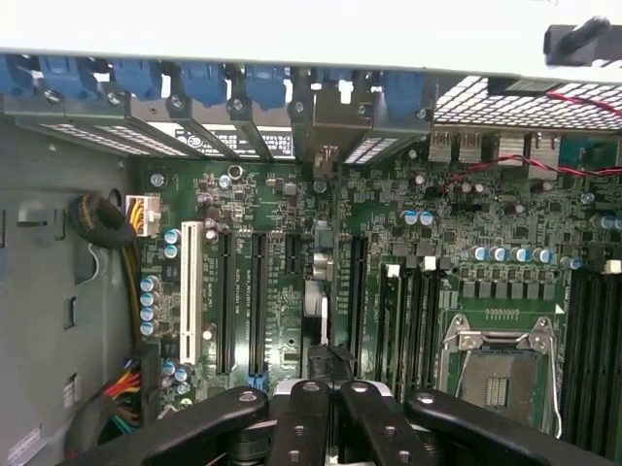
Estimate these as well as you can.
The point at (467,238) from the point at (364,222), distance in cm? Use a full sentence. Taking depth into account, the point at (467,238) and the point at (364,222) are 6.6 cm apart.
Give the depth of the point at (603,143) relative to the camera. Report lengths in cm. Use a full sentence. Looking through the camera, the point at (603,143) is about 22.3 cm away.
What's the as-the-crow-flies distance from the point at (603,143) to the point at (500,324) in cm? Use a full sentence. A string stretched from the point at (603,143) to the point at (500,324) would measure 12.5 cm.
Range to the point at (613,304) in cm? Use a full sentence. The point at (613,304) appears at a camera distance of 24.6 cm.
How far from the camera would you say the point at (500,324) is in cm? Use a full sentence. The point at (500,324) sits 24.6 cm from the camera.
